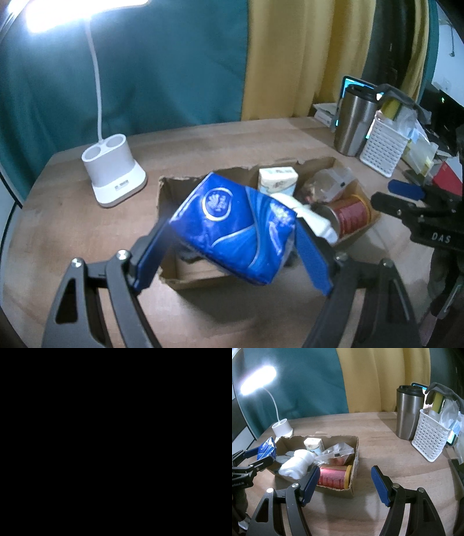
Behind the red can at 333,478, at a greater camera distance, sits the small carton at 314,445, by 2.5 inches.
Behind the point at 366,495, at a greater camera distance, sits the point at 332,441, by 2.4 inches.
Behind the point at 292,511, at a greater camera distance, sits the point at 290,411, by 17.7 inches.
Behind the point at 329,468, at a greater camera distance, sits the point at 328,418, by 11.7 inches.
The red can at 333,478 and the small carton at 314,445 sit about 3.9 inches from each other.
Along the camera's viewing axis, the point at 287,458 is 8.4 inches out.
